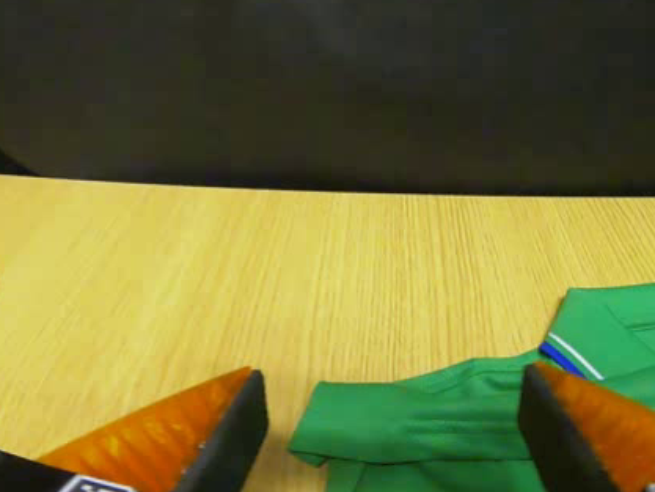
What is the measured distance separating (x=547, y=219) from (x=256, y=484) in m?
0.243

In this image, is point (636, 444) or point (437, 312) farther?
point (437, 312)

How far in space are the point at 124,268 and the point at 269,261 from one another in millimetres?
86

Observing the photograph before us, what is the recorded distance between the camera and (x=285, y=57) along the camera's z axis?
28.1cm

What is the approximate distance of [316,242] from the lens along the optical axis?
29.3cm

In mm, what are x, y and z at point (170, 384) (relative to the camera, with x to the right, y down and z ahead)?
(-72, 73, 214)

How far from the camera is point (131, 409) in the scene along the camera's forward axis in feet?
0.664

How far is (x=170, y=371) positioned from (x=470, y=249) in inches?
7.03

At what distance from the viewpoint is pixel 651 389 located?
0.180m

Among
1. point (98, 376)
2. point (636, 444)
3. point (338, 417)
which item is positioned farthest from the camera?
point (98, 376)

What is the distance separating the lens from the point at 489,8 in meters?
0.245

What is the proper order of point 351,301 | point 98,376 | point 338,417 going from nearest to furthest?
point 338,417, point 98,376, point 351,301

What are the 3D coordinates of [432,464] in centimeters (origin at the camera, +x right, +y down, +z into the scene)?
(3.8, 10.0, 18.0)

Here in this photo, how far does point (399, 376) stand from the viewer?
215mm

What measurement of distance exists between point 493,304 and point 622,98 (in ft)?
0.585

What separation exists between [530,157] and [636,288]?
0.129 m

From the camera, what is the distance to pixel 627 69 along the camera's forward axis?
256 mm

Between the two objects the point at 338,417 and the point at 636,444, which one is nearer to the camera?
the point at 636,444

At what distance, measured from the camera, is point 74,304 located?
253 mm

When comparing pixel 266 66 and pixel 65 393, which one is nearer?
pixel 65 393

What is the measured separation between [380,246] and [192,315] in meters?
0.114

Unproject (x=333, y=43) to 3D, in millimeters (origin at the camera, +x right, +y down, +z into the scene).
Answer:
(1, -134, 272)

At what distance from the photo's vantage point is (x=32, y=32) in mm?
278
